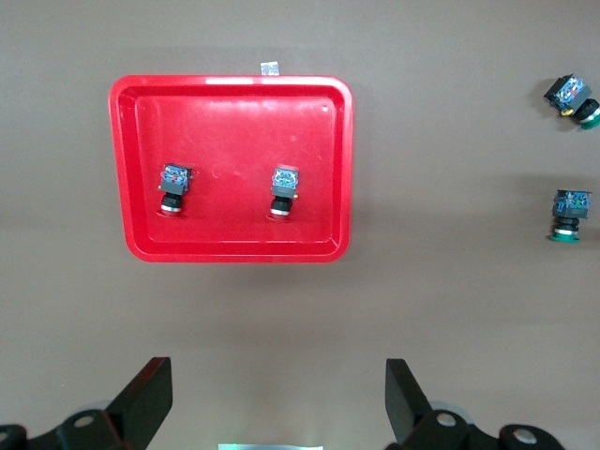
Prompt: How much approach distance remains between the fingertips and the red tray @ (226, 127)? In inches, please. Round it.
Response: approx. 15 in

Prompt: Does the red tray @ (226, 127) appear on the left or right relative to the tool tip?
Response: left

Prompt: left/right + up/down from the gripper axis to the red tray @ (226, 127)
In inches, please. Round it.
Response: 4 in to the left and 7 in up

